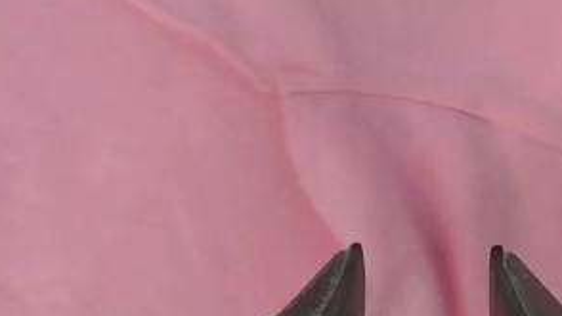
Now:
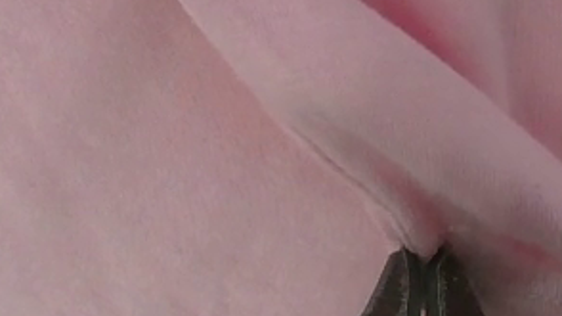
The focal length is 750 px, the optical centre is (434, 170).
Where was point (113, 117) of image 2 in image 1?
[261, 219]
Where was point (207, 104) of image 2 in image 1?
[313, 215]
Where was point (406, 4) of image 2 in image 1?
[428, 165]
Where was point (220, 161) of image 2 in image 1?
[316, 250]
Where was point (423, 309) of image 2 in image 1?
on the gripper
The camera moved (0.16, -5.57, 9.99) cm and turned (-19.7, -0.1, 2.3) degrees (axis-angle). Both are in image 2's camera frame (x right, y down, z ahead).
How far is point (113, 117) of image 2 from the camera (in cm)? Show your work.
In image 1: (261, 219)
Lens distortion: small
Without the rotation = (261, 219) rotated by (19.7, 0.1, -2.3) degrees = (253, -37)
Parallax in y = -37 - 117 = -154 px
Pixels from centre = -37 - 170 = -207 px
Depth = (focal length * move down - pixels from centre * move ahead) / parallax = (750 * (-5.57) - (-207) * 9.99) / (-154) = (-4177.5 - (-2067.93)) / (-154) = -2109.57 / (-154) = 13.7 cm
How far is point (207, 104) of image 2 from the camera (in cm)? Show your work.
In image 1: (313, 215)
Lens distortion: small
Without the rotation = (313, 215) rotated by (19.7, 0.1, -2.3) degrees = (306, -44)
Parallax in y = -44 - 104 = -148 px
Pixels from centre = -44 - 170 = -214 px
Depth = (focal length * move down - pixels from centre * move ahead) / parallax = (750 * (-5.57) - (-214) * 9.99) / (-148) = (-4177.5 - (-2137.86)) / (-148) = -2039.64 / (-148) = 13.8 cm
